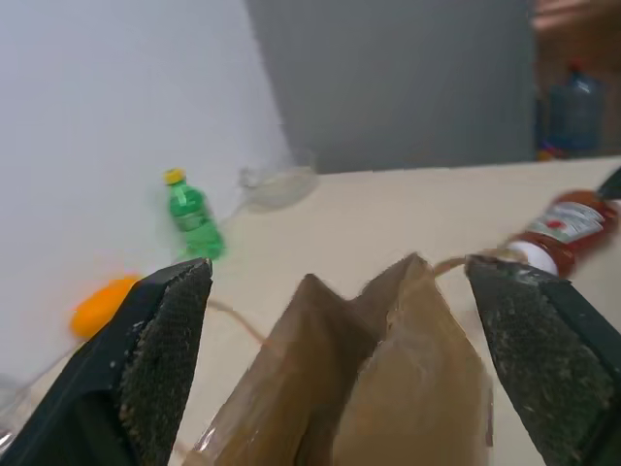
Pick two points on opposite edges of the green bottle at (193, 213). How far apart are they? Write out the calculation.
Actual size ≈ 5.3 cm
Edge pixels: (175, 221), (208, 208)
Size in the image = √((208 - 175)² + (221 - 208)²) = 35 px
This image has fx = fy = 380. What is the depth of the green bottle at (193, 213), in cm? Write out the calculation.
Depth = focal length · actual size / size in the image = 380 · 5.3 / 35 = 57.5 cm
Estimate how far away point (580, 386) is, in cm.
6.4
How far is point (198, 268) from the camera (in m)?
0.10
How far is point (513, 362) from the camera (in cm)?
8.2
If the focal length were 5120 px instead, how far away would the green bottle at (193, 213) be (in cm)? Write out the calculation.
Depth = focal length · actual size / size in the image = 5120 · 5.3 / 35 = 775.3 cm
